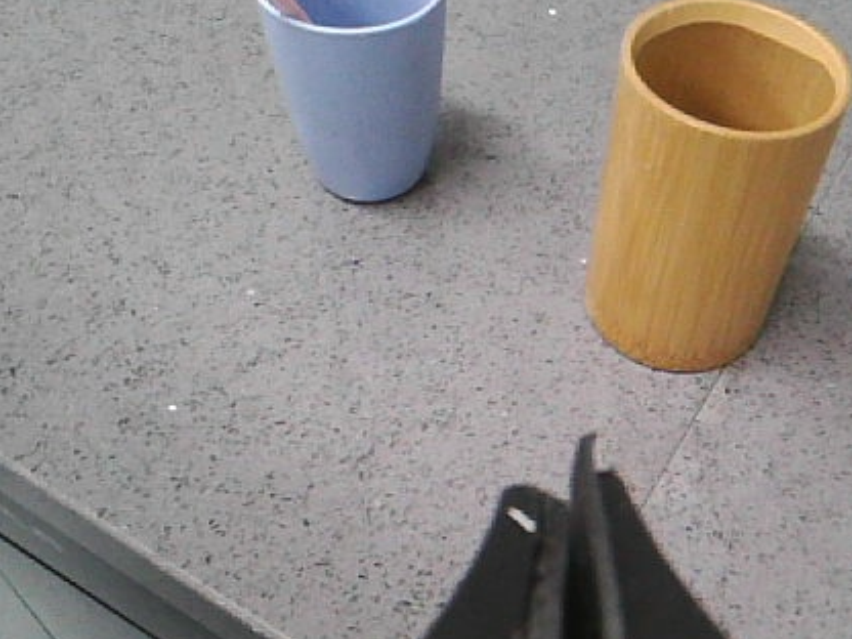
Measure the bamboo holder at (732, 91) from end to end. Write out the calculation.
Real size ≈ 14.8 cm
Opposite edges: (629, 356), (761, 5)
Size in pixels = √((761 - 629)² + (356 - 5)²) = 375 px
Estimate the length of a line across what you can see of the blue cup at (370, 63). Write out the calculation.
Real size ≈ 6.9 cm
Opposite edges: (273, 63), (441, 63)
Size in pixels = 441 - 273 = 168 px
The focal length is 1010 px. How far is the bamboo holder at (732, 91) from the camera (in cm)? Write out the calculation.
Distance = focal length × real size / size in pixels = 1010 × 14.8 / 375 = 39.9 cm
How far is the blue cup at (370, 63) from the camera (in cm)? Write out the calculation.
Distance = focal length × real size / size in pixels = 1010 × 6.9 / 168 = 41.5 cm
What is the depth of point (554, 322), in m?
0.438
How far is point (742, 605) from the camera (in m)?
0.360
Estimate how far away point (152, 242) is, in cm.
45.2
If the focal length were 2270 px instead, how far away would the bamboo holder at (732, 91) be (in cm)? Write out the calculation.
Distance = focal length × real size / size in pixels = 2270 × 14.8 / 375 = 89.6 cm
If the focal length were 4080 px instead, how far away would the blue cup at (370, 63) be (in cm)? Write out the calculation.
Distance = focal length × real size / size in pixels = 4080 × 6.9 / 168 = 167.6 cm
